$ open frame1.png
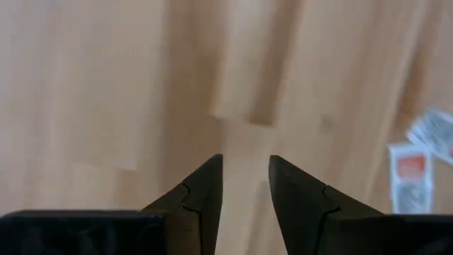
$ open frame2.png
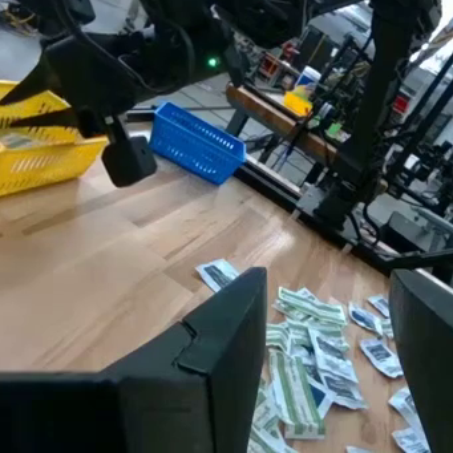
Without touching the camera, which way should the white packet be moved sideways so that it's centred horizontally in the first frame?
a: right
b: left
b
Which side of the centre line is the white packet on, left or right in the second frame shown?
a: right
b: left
a
